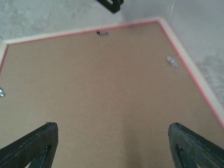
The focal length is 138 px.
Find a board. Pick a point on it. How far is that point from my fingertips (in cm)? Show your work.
Where the fingertips would meet: pixel (112, 130), depth ≈ 9.6 cm
Board: pixel (105, 84), depth ≈ 21.7 cm
Forward = object depth - fingertip depth = 21.7 - 9.6 = 12.1 cm
Right of the fingertips ≈ -1.2 cm
Down from the fingertips ≈ -3.2 cm
Distance = sqrt(forward^2 + right^2 + down^2) = sqrt(12.1^2 + (-1.2)^2 + (-3.2)^2) = 12.6 cm
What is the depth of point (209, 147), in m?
0.06
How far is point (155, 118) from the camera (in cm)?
18.6
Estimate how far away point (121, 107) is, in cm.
19.7
